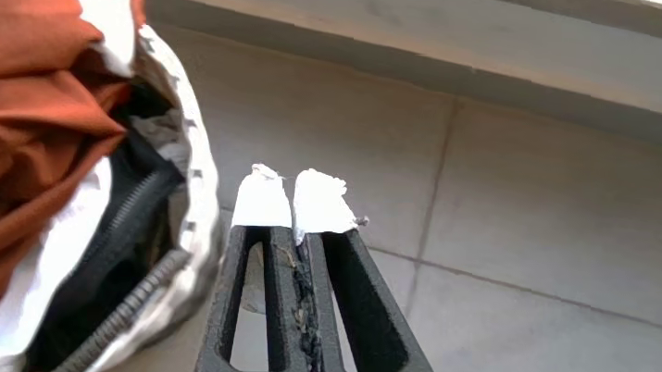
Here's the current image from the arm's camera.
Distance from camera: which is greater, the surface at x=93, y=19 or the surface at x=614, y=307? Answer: surface at x=614, y=307
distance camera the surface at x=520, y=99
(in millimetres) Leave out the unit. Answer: 798
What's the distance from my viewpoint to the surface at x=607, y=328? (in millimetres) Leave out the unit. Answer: 761
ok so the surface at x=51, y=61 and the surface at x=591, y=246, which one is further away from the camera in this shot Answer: surface at x=591, y=246
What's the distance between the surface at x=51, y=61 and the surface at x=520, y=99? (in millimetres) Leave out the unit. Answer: 594
